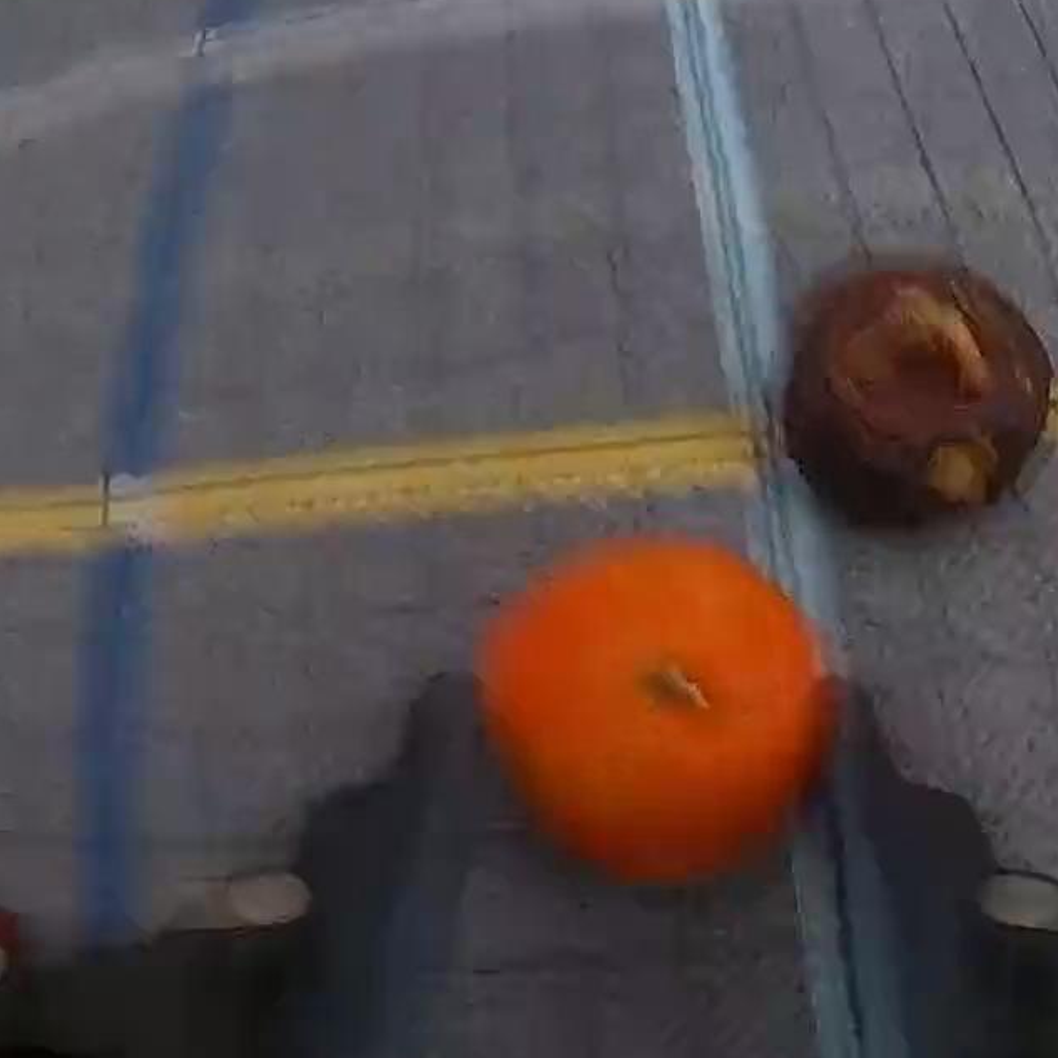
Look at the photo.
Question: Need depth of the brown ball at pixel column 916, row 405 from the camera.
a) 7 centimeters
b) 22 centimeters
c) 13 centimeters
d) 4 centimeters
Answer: c)

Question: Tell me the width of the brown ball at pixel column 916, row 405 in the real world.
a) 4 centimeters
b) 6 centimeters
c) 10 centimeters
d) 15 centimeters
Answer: a)

